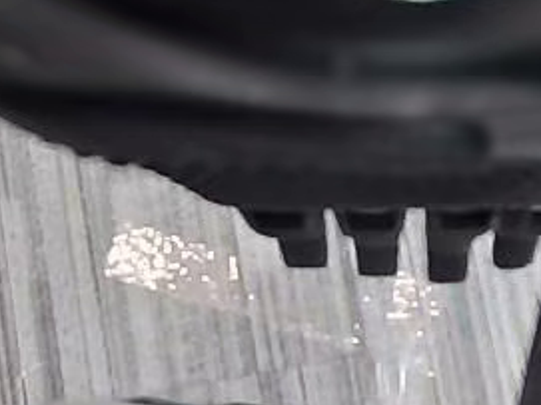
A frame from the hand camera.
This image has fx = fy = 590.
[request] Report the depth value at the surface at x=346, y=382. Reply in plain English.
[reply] The range from the camera to the surface at x=346, y=382 is 57.9cm.
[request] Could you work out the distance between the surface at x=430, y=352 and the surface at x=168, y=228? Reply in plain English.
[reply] Taking depth into account, the surface at x=430, y=352 and the surface at x=168, y=228 are 28.9cm apart.
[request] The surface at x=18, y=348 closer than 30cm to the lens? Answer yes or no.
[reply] no
